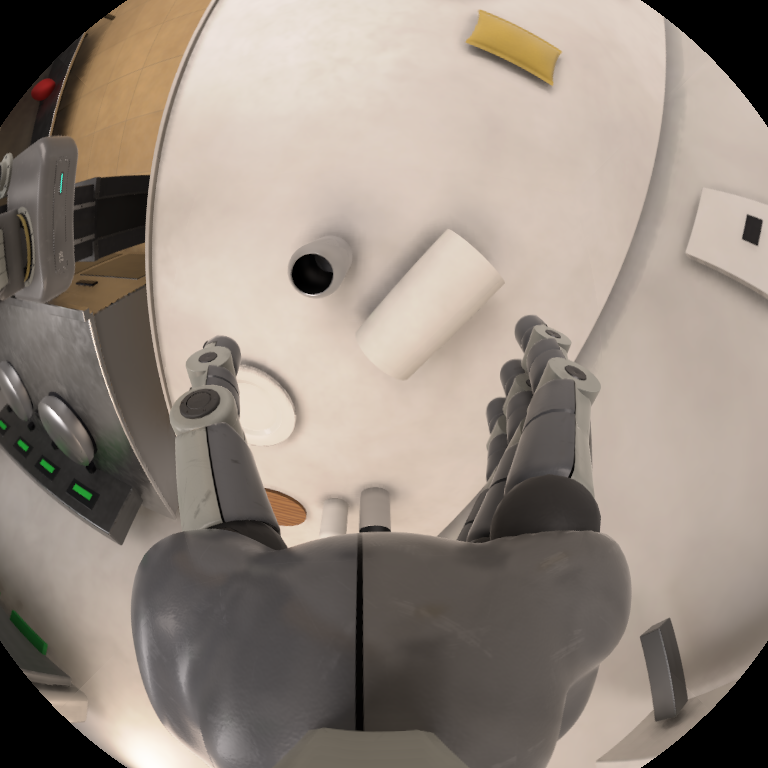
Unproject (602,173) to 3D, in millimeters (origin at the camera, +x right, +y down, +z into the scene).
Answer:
(456, -439, 331)

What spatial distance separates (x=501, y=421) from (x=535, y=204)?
0.487m

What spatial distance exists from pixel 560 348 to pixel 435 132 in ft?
1.539

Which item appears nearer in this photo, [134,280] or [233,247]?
[233,247]

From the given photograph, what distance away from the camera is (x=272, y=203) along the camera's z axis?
40.0cm

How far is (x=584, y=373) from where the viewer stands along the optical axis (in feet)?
0.278

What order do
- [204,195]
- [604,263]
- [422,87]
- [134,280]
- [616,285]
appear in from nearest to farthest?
[422,87] → [204,195] → [604,263] → [616,285] → [134,280]

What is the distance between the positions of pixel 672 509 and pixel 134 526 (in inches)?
98.47

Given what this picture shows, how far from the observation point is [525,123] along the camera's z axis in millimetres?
301

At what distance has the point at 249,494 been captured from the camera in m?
0.069

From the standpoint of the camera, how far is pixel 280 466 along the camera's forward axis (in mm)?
805

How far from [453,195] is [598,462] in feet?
2.154

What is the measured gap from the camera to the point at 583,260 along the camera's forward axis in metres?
0.451

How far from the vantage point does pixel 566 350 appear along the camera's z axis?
11.2 centimetres

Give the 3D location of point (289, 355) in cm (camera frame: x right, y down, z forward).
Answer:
(-20.7, -6.2, 58.3)

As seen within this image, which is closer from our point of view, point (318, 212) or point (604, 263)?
point (318, 212)

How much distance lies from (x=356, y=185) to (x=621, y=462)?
2.528 ft

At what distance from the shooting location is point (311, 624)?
20 millimetres

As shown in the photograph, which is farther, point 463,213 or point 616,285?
point 616,285

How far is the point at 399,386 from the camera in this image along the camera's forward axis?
634 millimetres

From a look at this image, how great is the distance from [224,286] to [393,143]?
42.4cm

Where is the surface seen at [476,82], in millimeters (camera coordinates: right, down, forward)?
(163, -532, 261)

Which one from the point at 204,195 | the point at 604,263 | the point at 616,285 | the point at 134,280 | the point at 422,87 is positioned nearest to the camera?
the point at 422,87
